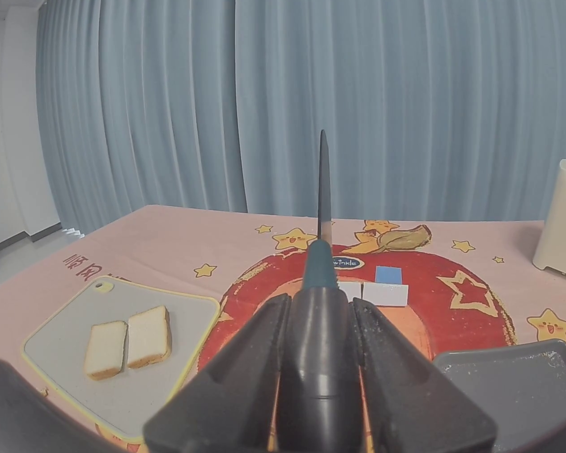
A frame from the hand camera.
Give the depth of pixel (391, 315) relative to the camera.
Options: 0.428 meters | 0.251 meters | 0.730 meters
0.251 meters
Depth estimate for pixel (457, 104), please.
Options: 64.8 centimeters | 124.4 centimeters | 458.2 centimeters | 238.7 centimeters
64.8 centimeters
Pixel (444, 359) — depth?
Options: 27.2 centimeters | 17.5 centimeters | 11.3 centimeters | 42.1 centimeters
17.5 centimeters
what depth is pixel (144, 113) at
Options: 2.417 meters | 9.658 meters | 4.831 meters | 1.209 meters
1.209 meters
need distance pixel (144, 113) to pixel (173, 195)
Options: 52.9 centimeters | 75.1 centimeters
52.9 centimeters
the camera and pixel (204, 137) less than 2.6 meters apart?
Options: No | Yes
Yes
